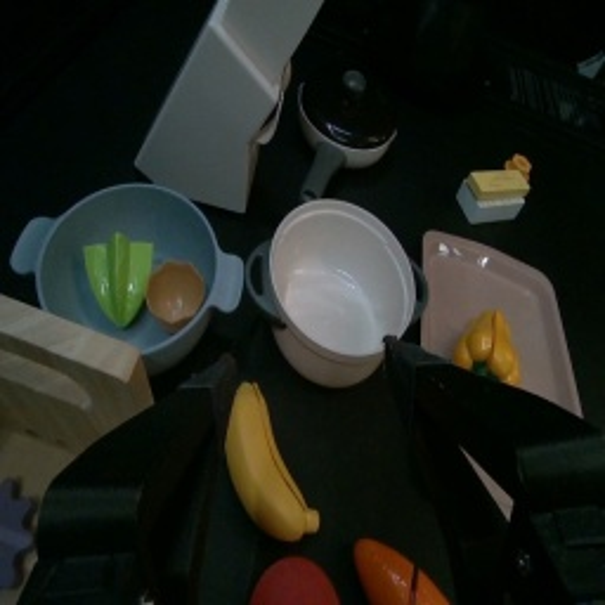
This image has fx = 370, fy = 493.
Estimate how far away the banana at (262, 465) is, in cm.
21.3
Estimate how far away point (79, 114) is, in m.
0.38
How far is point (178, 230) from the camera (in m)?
0.29
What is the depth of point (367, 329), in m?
0.31
